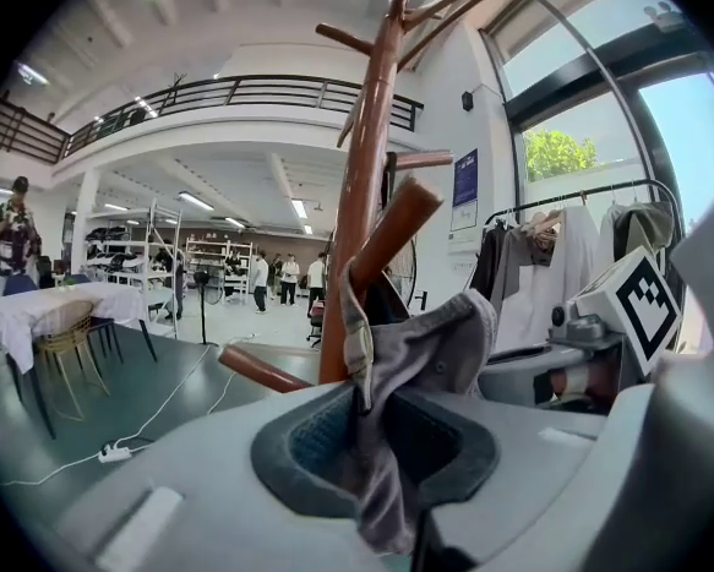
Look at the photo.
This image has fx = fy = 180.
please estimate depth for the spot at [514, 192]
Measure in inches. 39.8
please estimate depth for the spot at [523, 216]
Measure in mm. 982
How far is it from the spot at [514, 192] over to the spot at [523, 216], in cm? 19.3
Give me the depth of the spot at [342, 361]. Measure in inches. 5.7
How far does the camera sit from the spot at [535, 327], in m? 0.600
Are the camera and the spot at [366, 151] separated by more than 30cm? No
